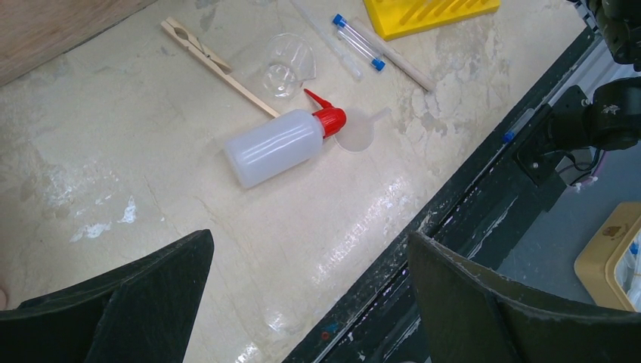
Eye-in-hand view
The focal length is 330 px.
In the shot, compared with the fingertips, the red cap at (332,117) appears higher.
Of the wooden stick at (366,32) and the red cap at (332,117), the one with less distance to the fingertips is the red cap.
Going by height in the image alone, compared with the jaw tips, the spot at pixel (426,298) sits lower.
